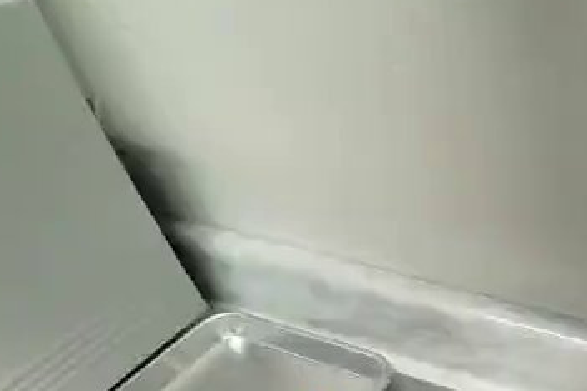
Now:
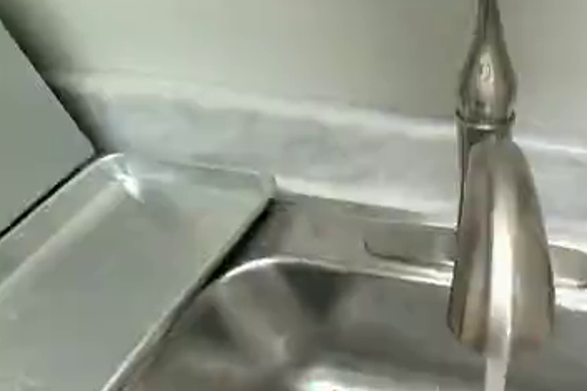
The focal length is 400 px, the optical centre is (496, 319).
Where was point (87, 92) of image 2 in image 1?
[210, 250]
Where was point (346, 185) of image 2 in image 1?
[462, 373]
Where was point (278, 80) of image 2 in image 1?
[412, 267]
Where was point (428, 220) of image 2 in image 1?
out of view
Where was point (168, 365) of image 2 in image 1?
out of view
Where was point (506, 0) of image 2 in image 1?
out of view
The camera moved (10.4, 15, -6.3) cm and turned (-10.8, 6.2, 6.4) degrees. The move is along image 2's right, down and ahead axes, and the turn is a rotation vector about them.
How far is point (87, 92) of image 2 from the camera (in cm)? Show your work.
In image 1: (210, 250)
Lens distortion: too large to triangulate
Depth ≈ 45.3 cm
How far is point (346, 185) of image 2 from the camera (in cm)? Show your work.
In image 1: (462, 373)
Lens distortion: small
With the camera's turn undone = (462, 373) rotated by (10.8, -6.2, -6.4) degrees = (420, 303)
Disparity in y = 303 - 185 = 118 px
Pixels from centre = 303 - 319 = -16 px
Depth = (focal length * move down - pixels from centre * move ahead) / disparity = (400 * 15 - (-16) * (-6.3)) / 118 = (6000 - 100.8) / 118 = 5899.2 / 118 = 50.0 cm
